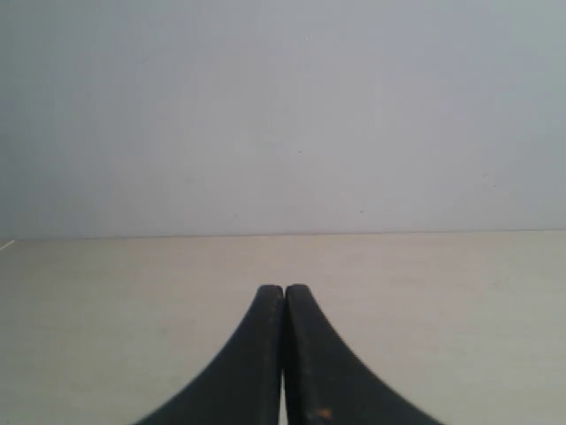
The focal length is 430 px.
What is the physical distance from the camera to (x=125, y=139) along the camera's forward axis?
0.82m

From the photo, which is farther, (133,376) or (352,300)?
(352,300)

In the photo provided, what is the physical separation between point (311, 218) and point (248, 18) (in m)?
0.36

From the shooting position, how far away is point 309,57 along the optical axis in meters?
0.68

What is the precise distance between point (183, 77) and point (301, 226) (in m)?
0.34

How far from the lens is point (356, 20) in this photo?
0.64m

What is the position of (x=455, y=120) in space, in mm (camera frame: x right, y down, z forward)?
(266, -114, 674)

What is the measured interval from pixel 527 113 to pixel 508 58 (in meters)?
0.09

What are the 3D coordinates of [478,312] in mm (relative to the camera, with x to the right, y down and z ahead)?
(253, 150, 566)

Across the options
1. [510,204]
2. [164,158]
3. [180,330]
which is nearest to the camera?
[180,330]

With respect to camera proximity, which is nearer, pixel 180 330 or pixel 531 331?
pixel 531 331

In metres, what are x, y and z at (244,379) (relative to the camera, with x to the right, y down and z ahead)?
(-0.006, 0.030, 0.072)

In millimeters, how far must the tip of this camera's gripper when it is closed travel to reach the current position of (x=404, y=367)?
442

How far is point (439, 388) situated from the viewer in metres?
0.47

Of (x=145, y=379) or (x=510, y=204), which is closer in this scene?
(x=145, y=379)

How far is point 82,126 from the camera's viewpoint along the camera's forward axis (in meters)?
0.83

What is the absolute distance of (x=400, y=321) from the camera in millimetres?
573

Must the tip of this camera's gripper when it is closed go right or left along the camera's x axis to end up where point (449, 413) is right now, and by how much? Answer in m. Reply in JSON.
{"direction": "right", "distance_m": 0.169}

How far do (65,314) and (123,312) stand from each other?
101 millimetres

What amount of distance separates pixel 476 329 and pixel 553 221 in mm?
293

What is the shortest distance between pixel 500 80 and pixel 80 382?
705 mm

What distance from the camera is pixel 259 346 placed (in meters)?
0.08

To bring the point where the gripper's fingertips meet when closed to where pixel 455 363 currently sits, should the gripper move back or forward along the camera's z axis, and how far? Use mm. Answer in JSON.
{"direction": "forward", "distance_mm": 377}

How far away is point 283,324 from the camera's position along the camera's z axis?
0.317 feet

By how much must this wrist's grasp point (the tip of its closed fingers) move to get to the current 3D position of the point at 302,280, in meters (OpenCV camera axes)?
(0.033, 0.104, 0.577)

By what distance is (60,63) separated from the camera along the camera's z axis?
2.539 feet

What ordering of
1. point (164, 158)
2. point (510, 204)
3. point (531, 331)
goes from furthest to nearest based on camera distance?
point (164, 158) > point (510, 204) > point (531, 331)
